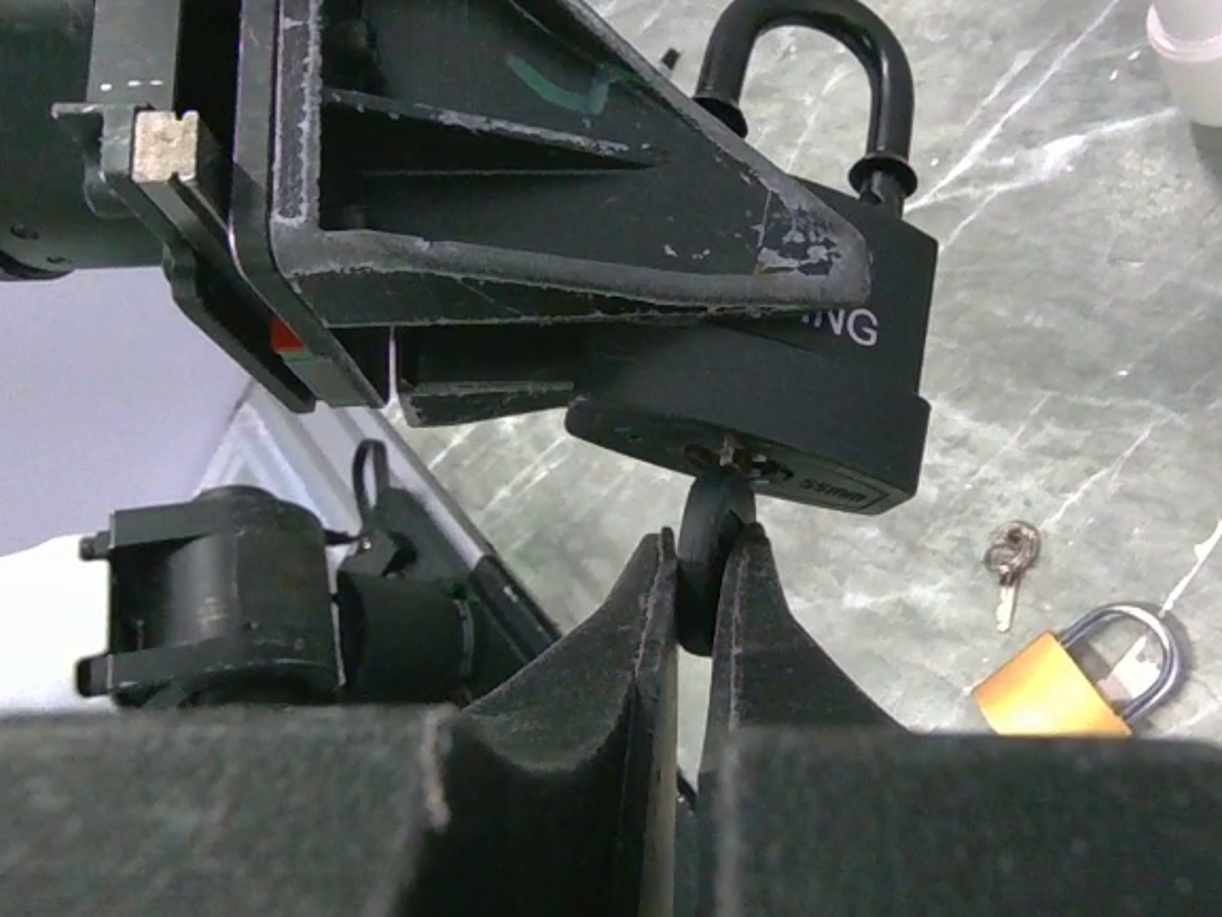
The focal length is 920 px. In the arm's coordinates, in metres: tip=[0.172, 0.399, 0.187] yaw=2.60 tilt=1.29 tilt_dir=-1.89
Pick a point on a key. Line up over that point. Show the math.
Key: at (719, 507)
Spot straight below the gripper: (1052, 647)
Error right in the picture ≈ 0.010 m (measured in the arm's xy plane; from this camera angle, the point appears left of the landing spot)
Error up in the picture ≈ 0.004 m
Picture right, in the arm's axes = (cos(yaw), sin(yaw)) = (cos(2.60), sin(2.60)) = (-0.857, 0.516)
Picture up, in the arm's axes = (-sin(yaw), cos(yaw)) = (-0.516, -0.857)
Move = error right * picture right + error up * picture up = 0.010 * (-0.857, 0.516) + 0.004 * (-0.516, -0.857) = (-0.011, 0.002) m
Target = tip + move = (0.172, 0.399) + (-0.011, 0.002) = (0.161, 0.401) m
Distance to move = sqrt((-0.011)^2 + 0.002^2) = 0.011 m
Already lined up (within 0.02 m)? 0.011 < 0.02, so yes
